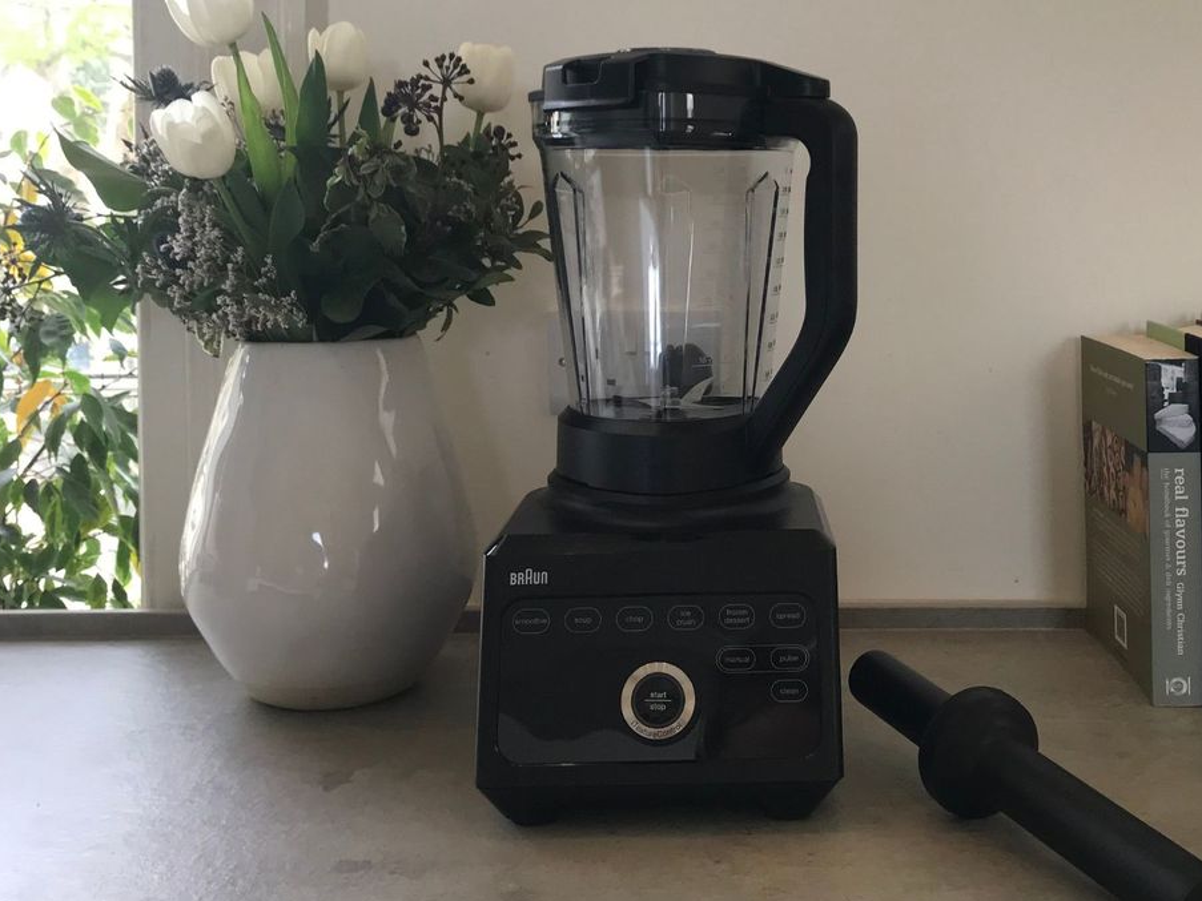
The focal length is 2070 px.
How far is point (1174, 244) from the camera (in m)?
1.542
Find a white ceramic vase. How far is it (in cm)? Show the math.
Pixel: (328, 523)
Opposite edges: (321, 708), (334, 344)
Size in pixels = sqrt((334 - 321)^2 + (708 - 344)^2) = 364 px
Actual size ≈ 23.5 cm
Distance from the camera = focal length * actual size / size in pixels = 2070 * 23.5 / 364 = 133.6 cm
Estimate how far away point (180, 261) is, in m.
1.333
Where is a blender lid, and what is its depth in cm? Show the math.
Pixel: (662, 99)
Opposite edges: (533, 103), (825, 92)
Size in pixels = sqrt((825 - 533)^2 + (103 - 92)^2) = 292 px
Actual size ≈ 16.9 cm
Distance from the camera = focal length * actual size / size in pixels = 2070 * 16.9 / 292 = 119.8 cm
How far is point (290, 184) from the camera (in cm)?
128.4
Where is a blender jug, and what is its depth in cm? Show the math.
Pixel: (691, 261)
Opposite edges: (683, 490), (694, 49)
Size in pixels = sqrt((694 - 683)^2 + (490 - 49)^2) = 441 px
Actual size ≈ 28.2 cm
Distance from the camera = focal length * actual size / size in pixels = 2070 * 28.2 / 441 = 132.4 cm
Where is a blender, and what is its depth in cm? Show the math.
Pixel: (675, 450)
Opposite edges: (648, 799), (710, 55)
Size in pixels = sqrt((710 - 648)^2 + (799 - 55)^2) = 747 px
Actual size ≈ 43.0 cm
Distance from the camera = focal length * actual size / size in pixels = 2070 * 43.0 / 747 = 119.2 cm
